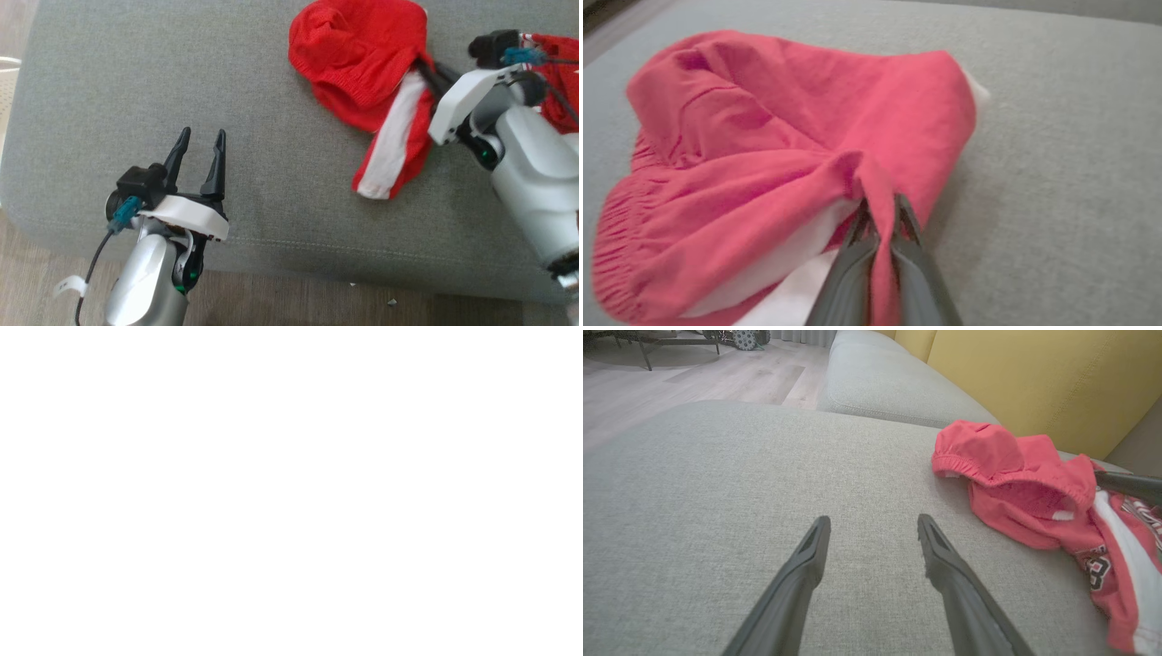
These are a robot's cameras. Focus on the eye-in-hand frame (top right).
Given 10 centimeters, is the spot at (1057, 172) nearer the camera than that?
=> no
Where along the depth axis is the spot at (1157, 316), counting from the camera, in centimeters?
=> 10.9 centimeters from the camera.
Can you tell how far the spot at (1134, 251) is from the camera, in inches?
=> Estimated at 4.9 inches.
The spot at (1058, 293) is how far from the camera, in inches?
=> I'd estimate 4.7 inches.
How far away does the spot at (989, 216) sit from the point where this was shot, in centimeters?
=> 14.5 centimeters.
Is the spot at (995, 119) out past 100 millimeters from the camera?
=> yes
